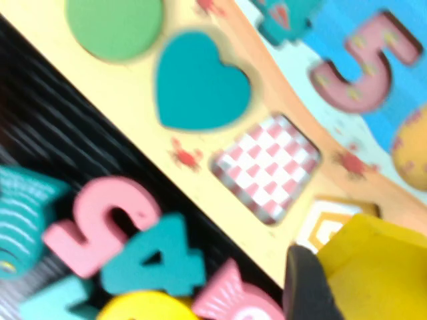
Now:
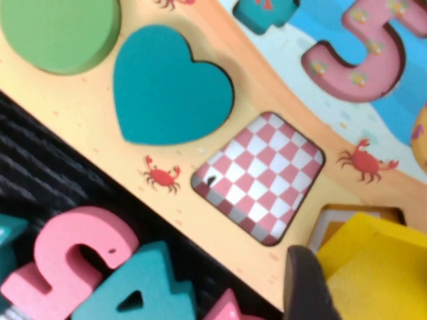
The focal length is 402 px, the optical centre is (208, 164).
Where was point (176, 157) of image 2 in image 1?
[199, 142]
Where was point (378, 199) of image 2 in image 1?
[360, 193]
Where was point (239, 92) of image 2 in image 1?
[255, 93]
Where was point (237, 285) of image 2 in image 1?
[237, 254]
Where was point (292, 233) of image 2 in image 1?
[290, 217]
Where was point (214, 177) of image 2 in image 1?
[228, 163]
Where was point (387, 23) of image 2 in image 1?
[380, 50]
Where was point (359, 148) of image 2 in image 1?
[350, 152]
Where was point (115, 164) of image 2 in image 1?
[148, 143]
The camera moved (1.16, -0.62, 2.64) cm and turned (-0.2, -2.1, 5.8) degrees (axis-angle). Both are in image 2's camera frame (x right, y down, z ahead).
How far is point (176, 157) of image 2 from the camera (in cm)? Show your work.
Match in image 1: (199, 142)
Lens distortion: small
Without the rotation = (199, 142) rotated by (0.2, 2.1, -5.8) degrees = (211, 141)
Disparity in x = 211 - 176 = 35 px
Pixels from centre = 211 - 208 = 3 px
Depth = (focal length * move right - pixels from centre * move ahead) / disparity = (402 * 1.16 - 3 * 2.64) / 35 = (466.32 - 7.92) / 35 = 458.4 / 35 = 13.1 cm
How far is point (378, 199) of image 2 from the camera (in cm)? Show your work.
Match in image 1: (360, 193)
Lens distortion: small
Without the rotation = (360, 193) rotated by (0.2, 2.1, -5.8) degrees = (379, 176)
Disparity in y = 176 - 199 = -23 px
Pixels from centre = 176 - 164 = 12 px
Depth = (focal length * move down - pixels from centre * move ahead) / disparity = (402 * (-0.62) - 12 * 2.64) / (-23) = (-249.24 - 31.68) / (-23) = -280.92 / (-23) = 12.2 cm
